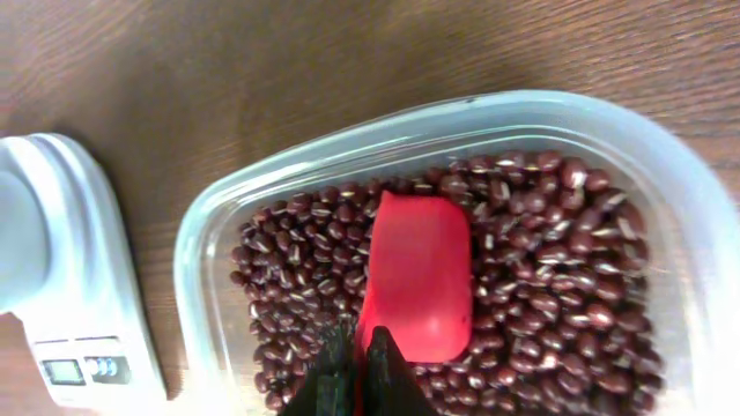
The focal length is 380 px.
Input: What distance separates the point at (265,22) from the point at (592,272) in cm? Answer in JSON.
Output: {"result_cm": 19.3}
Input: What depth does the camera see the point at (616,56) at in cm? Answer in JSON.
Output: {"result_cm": 13.1}
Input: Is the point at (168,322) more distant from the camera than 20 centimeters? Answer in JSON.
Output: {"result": true}
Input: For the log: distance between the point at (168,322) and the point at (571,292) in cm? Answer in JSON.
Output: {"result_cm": 26.4}
